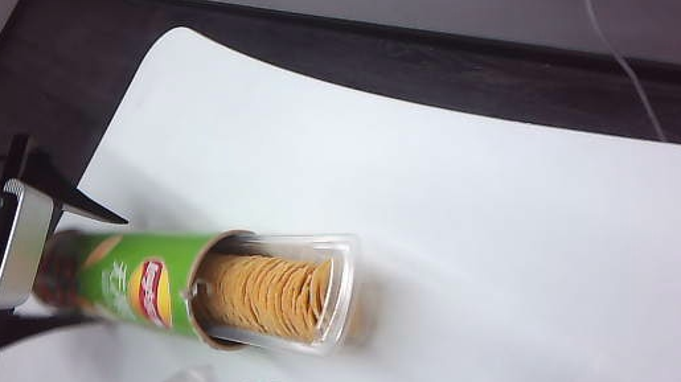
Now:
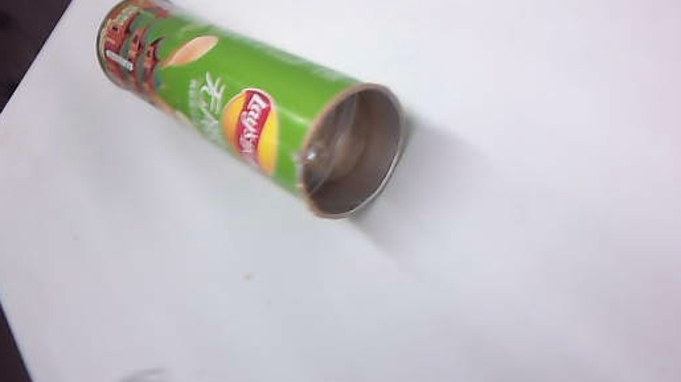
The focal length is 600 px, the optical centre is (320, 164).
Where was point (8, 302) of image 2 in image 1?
out of view
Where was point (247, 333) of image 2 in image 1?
out of view
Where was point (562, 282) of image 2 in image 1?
out of view
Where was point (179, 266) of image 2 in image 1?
out of view
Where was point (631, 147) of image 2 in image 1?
[544, 336]
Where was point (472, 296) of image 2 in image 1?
out of view
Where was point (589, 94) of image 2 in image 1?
[498, 286]
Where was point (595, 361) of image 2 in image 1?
out of view
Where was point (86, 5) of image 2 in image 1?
hidden
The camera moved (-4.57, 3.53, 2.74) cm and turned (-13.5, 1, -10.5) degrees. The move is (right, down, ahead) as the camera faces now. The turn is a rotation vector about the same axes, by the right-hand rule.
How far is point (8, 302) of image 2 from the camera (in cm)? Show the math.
Match in image 1: out of view, so can't triangulate
Depth ≈ 47.2 cm
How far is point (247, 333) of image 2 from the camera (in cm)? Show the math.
Match in image 1: out of view, so can't triangulate
Depth ≈ 33.3 cm
